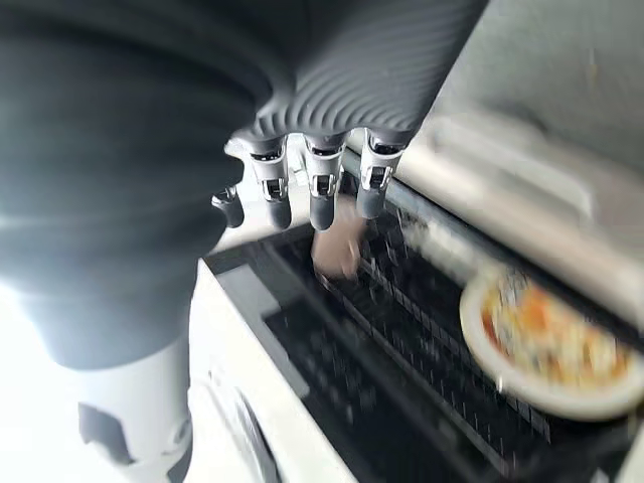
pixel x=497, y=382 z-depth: 0.366 m
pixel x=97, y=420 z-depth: 0.083 m
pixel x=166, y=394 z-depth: 0.096 m
